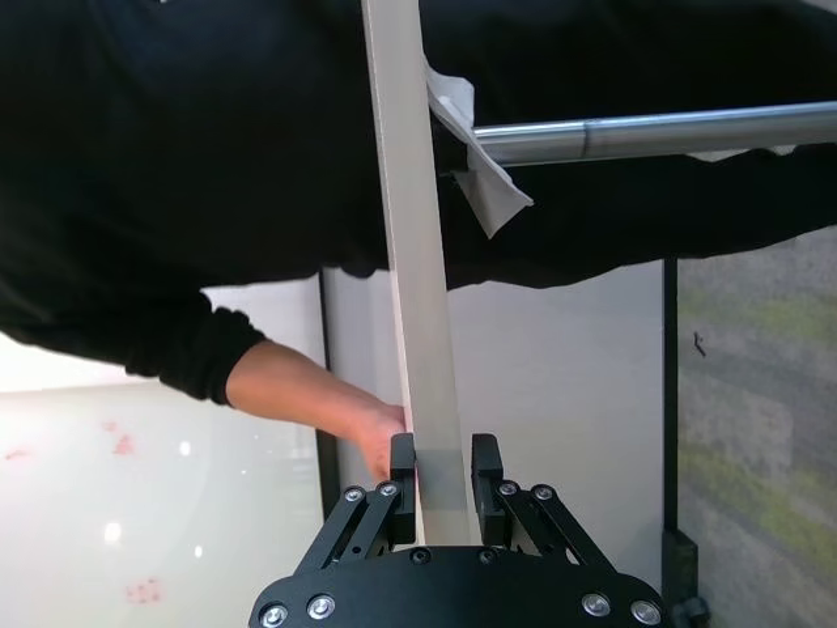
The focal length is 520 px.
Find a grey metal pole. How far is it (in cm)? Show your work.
Pixel: (789, 124)
Edges: (656, 115), (659, 155)
Size in pixels = √((659 − 656)² + (155 − 115)²) = 40 px
Real size ≈ 2.6 cm
Depth = focal length × real size ÷ size in pixels = 520 × 2.6 ÷ 40 = 33.8 cm
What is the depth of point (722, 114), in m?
0.35
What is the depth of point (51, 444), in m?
1.31
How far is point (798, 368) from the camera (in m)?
1.05
